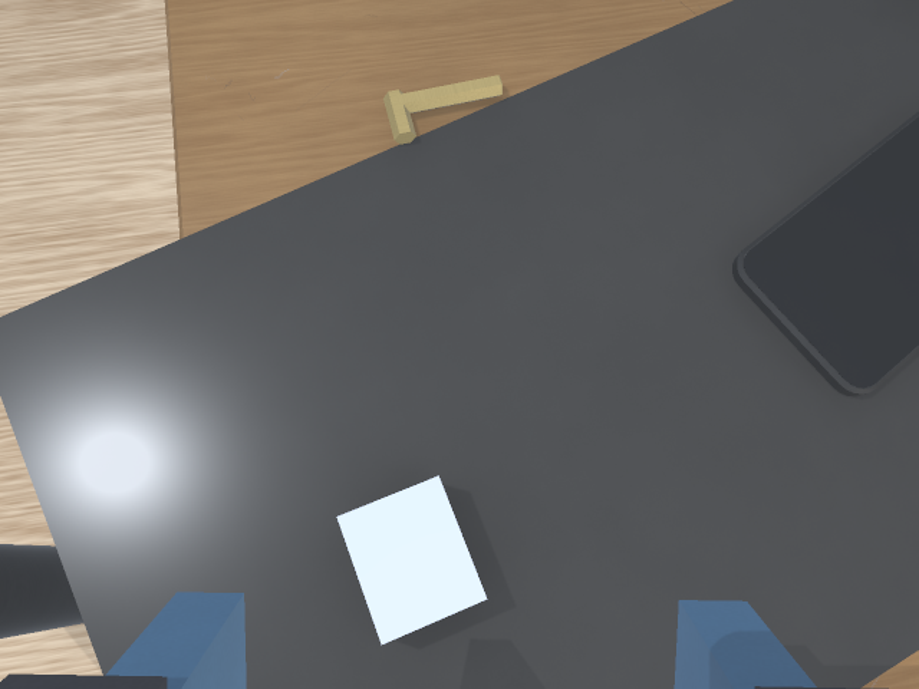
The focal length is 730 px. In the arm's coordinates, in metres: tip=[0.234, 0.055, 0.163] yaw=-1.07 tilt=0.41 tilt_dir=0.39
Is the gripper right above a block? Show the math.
Block: at (411, 559)
Where the gripper would land: (445, 609)
Offset right in the image ~ -0.012 m
Offset up in the image ~ 0.016 m
Image right, in the arm's axes = (cos(yaw), sin(yaw)) = (cos(-1.07), sin(-1.07)) = (0.480, -0.877)
Image up, in the arm's axes = (-sin(yaw), cos(yaw)) = (0.877, 0.480)
Move = offset right * image right + offset up * image up = -0.012 * (0.480, -0.877) + 0.016 * (0.877, 0.480) = (0.008, 0.018) m
Goal = tip + move = (0.234, 0.055) + (0.008, 0.018) = (0.242, 0.073) m
Length of the move = sqrt(0.008**2 + 0.018**2) = 0.01970 m
Lined up (within 0.02 m)? 0.01970 < 0.02, so yes
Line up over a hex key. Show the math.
Hex key: at (434, 99)
Where the gripper would land: (445, 609)
Offset right in the image ~ -0.010 m
Offset up in the image ~ 0.201 m
Image right, in the arm's axes = (cos(yaw), sin(yaw)) = (cos(-1.07), sin(-1.07)) = (0.480, -0.877)
Image up, in the arm's axes = (-sin(yaw), cos(yaw)) = (0.877, 0.480)
Move = offset right * image right + offset up * image up = -0.010 * (0.480, -0.877) + 0.201 * (0.877, 0.480) = (0.171, 0.105) m
Goal = tip + move = (0.234, 0.055) + (0.171, 0.105) = (0.405, 0.160) m
Length of the move = sqrt(0.171**2 + 0.105**2) = 0.201 m
Lined up to begin with (within 0.02 m)? 0.201 >= 0.02, so no
